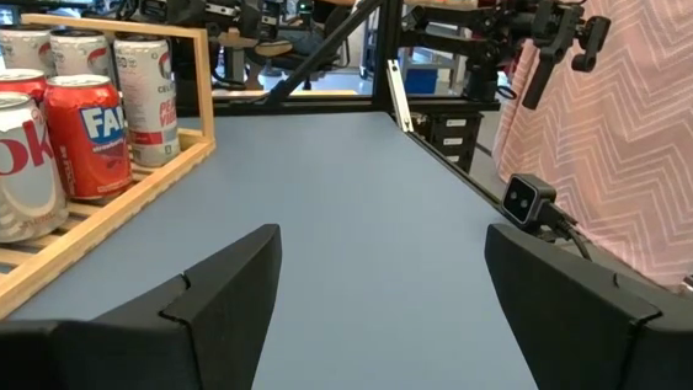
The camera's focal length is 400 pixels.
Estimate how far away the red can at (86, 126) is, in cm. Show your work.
True size: about 12.2 cm
Opposite edges: (77, 75), (99, 197)
Size in the image = sqrt((99 - 77)^2 + (197 - 75)^2) = 124 px
Distance = focal length * true size / size in the image = 400 * 12.2 / 124 = 39.4 cm
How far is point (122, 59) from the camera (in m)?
0.436
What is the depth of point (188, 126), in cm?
64.1
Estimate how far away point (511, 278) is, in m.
0.092
